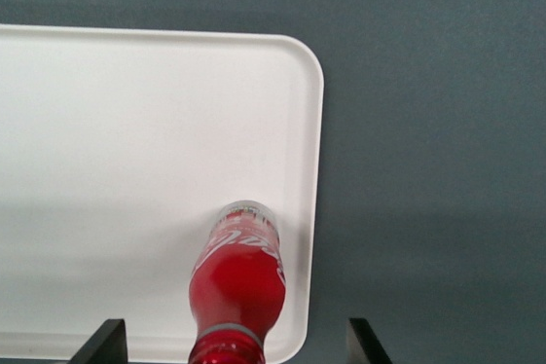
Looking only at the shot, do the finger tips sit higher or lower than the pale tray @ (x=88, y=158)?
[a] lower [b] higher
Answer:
[a] lower
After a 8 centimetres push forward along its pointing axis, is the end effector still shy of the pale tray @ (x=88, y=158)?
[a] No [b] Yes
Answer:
[b] Yes
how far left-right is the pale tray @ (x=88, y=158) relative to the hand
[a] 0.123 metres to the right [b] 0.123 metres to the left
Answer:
[b] 0.123 metres to the left
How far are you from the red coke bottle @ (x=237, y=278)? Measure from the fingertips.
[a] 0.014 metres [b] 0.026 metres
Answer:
[b] 0.026 metres
